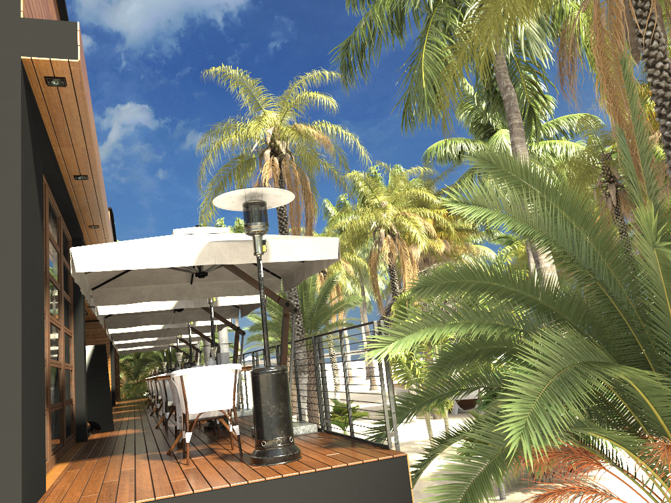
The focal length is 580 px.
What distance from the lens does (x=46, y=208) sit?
19.5ft

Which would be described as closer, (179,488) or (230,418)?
(179,488)

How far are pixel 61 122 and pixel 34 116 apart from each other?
534mm

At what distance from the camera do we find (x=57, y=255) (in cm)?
685

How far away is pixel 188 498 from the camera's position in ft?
12.2

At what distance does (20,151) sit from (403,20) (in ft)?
42.3

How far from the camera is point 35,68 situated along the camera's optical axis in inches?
163

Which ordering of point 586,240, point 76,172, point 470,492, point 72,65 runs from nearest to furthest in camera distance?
point 470,492 → point 72,65 → point 586,240 → point 76,172

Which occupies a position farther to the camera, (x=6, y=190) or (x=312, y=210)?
(x=312, y=210)

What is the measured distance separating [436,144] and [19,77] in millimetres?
26706

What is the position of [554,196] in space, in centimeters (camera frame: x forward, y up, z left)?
(530, 40, -199)

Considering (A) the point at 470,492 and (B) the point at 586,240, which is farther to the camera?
(B) the point at 586,240

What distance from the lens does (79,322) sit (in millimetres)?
8218

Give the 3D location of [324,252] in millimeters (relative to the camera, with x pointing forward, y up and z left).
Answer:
(5553, -115, 110)

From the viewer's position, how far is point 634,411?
15.3ft

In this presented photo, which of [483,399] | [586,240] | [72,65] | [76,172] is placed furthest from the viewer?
[483,399]

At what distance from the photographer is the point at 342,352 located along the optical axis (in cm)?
539

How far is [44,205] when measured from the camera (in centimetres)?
585

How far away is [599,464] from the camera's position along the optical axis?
4979mm

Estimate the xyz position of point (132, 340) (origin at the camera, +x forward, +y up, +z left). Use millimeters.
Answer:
(14290, -2473, 4988)

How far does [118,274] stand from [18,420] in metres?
3.46

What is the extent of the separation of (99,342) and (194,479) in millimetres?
17990

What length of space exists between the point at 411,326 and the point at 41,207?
10.2ft
